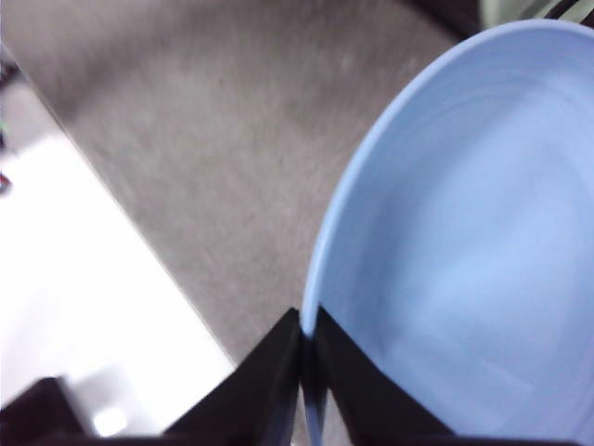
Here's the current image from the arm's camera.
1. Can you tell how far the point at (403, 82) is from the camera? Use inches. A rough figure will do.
15 inches
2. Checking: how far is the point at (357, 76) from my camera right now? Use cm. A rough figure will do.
40 centimeters
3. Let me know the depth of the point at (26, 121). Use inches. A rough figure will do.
17 inches
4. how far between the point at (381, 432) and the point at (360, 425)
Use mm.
4 millimeters
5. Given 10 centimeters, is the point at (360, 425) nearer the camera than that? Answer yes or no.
Yes
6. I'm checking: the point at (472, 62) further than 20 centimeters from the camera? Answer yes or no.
No
